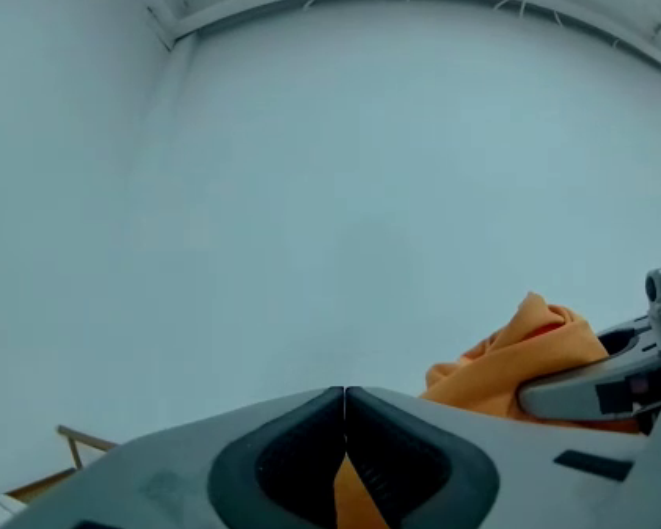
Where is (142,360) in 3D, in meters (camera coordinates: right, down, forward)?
(-0.680, 0.340, 0.688)

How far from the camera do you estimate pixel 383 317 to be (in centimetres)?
64.0

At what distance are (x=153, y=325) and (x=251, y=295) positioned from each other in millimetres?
402

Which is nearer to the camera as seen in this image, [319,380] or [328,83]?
[319,380]

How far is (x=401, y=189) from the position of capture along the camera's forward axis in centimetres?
70.1

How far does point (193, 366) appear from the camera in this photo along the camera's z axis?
0.669m

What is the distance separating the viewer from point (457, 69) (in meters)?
0.762

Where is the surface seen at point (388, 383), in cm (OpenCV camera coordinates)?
(16.0, 33.2, 60.2)

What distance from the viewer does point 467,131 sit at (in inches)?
28.04

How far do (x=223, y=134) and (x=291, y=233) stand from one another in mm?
509

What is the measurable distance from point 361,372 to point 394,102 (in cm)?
92.1

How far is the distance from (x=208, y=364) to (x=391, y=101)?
1.107 m

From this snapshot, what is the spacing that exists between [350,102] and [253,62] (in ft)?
1.817

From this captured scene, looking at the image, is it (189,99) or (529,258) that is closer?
(529,258)

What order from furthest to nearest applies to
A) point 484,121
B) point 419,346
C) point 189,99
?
1. point 189,99
2. point 484,121
3. point 419,346

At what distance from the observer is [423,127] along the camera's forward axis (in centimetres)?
73.0

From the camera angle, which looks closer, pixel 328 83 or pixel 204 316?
pixel 204 316

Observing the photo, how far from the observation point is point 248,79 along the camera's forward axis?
0.853 metres

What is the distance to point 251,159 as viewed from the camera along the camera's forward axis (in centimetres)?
77.0

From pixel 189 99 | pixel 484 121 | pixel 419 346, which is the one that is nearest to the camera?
pixel 419 346

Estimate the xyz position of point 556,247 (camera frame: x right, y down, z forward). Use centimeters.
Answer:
(76.0, -6.4, 61.2)

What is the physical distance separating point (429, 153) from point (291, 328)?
71.2 cm

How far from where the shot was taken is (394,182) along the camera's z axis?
706mm
